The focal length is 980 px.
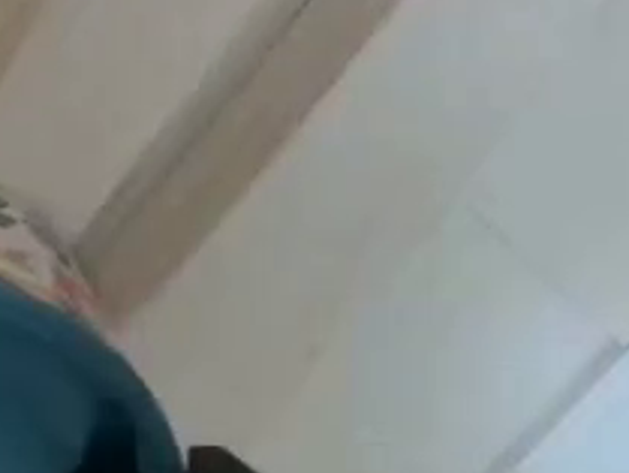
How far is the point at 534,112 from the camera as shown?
17.5 centimetres

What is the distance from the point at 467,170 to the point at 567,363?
42 mm

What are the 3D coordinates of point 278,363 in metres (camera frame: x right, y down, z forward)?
(-0.006, 0.021, 0.167)

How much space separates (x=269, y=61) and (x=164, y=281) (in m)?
0.037

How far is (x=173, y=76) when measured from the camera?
5.87 inches

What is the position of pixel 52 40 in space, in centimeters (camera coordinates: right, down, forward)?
(-3.8, -2.9, 14.1)

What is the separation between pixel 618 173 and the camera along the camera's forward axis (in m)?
0.184

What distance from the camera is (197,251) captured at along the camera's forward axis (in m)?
0.157

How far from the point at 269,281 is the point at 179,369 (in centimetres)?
2.0

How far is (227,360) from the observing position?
0.163m

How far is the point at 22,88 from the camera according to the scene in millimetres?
140

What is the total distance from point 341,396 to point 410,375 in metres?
0.013

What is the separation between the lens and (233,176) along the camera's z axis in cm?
15.6

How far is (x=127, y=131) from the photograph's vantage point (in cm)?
14.8

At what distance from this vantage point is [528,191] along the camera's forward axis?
17.8cm

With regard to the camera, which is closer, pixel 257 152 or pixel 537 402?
pixel 257 152

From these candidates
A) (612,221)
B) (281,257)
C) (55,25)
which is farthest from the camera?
(612,221)

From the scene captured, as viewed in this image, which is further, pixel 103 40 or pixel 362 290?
pixel 362 290

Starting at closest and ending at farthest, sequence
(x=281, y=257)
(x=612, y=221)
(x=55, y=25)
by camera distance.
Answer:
1. (x=55, y=25)
2. (x=281, y=257)
3. (x=612, y=221)

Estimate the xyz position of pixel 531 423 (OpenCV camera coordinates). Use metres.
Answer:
(0.038, 0.034, 0.189)

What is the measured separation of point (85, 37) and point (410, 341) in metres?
0.076

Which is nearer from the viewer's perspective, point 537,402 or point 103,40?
point 103,40

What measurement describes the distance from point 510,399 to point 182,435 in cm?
6.1
